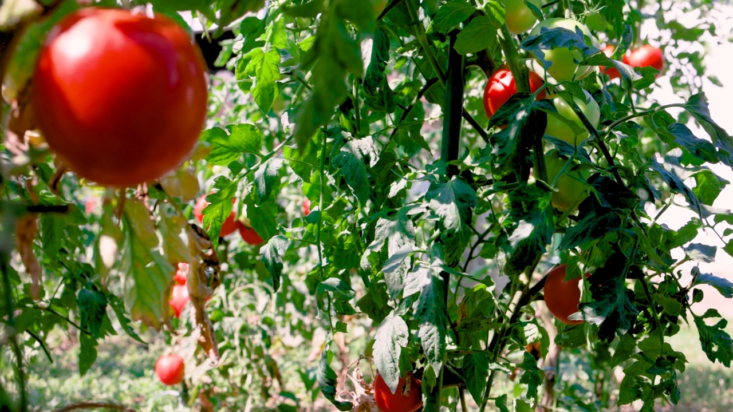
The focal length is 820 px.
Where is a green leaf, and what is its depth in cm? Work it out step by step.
Position in the image: (144, 266)
Edges: (136, 199), (153, 327)
Size in the image = √((153 - 136)² + (327 - 199)²) = 129 px
Physical size ≈ 7.1 cm
Depth = focal length · physical size / size in the image = 820 · 7.1 / 129 = 45.1 cm
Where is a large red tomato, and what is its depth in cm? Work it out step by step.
Position in the image: (120, 95)
Edges: (72, 13), (165, 171)
Size in the image = √((165 - 72)² + (171 - 13)²) = 183 px
Physical size ≈ 8.9 cm
Depth = focal length · physical size / size in the image = 820 · 8.9 / 183 = 39.9 cm
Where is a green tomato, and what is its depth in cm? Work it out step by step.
Position in the image: (565, 54)
Edges: (556, 18), (572, 79)
Size in the image = √((572 - 556)² + (79 - 18)²) = 63 px
Physical size ≈ 5.7 cm
Depth = focal length · physical size / size in the image = 820 · 5.7 / 63 = 74.2 cm
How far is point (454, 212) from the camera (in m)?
0.617
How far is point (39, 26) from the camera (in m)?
0.406
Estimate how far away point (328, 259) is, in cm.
80.5
